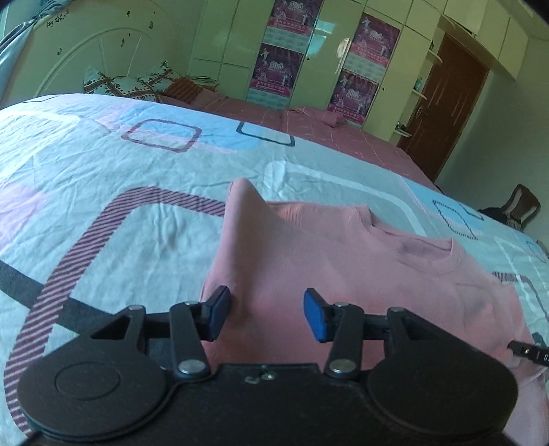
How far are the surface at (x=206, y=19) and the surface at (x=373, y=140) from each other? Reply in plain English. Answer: Measured in 3D, the distance from the surface at (x=206, y=19) to the surface at (x=373, y=140) is 5.8 feet.
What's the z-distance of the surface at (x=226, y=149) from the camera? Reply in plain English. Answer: From the viewpoint of this photo, the surface at (x=226, y=149) is 1.1 feet away.
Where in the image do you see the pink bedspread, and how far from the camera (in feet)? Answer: (x=309, y=120), 4.8 feet
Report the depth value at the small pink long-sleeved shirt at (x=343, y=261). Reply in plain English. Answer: In camera coordinates, the small pink long-sleeved shirt at (x=343, y=261) has a depth of 0.7 feet.
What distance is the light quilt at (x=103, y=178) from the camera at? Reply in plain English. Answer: The distance between the lens and the light quilt at (x=103, y=178) is 0.7 feet.
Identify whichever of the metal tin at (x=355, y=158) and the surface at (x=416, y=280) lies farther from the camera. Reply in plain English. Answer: I can't see the metal tin here.
